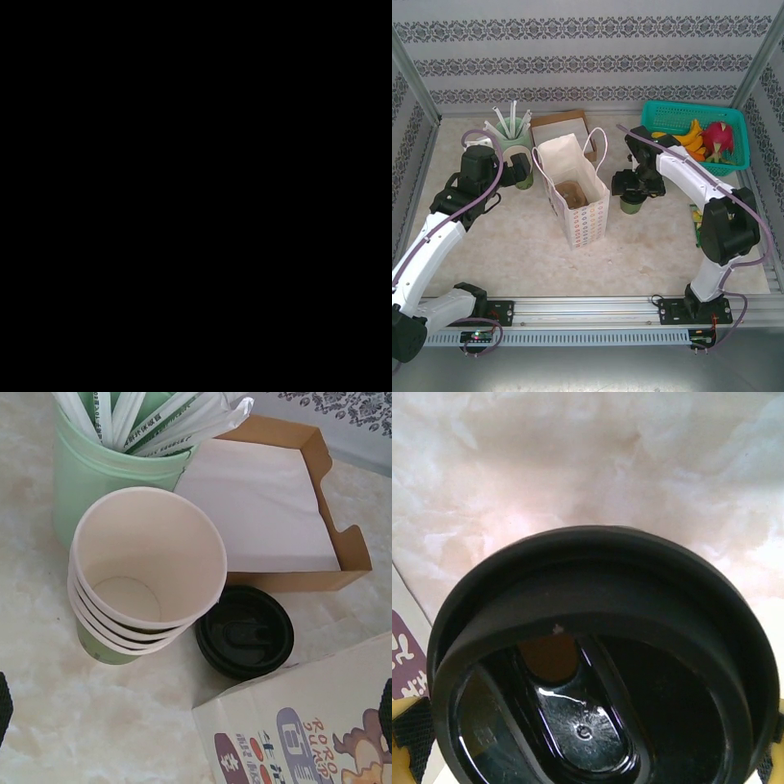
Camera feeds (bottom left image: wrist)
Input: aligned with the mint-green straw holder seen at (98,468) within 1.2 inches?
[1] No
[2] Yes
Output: 1
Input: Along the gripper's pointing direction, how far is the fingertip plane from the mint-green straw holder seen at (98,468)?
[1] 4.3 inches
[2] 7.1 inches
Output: 2
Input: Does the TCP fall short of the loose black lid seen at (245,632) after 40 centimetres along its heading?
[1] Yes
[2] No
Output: 2
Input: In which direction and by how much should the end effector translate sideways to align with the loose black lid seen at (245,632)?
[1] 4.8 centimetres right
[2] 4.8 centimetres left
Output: 1
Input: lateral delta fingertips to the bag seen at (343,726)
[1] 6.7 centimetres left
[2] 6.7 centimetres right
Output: 2
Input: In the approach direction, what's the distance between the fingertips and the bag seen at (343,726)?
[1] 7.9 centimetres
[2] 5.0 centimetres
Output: 2
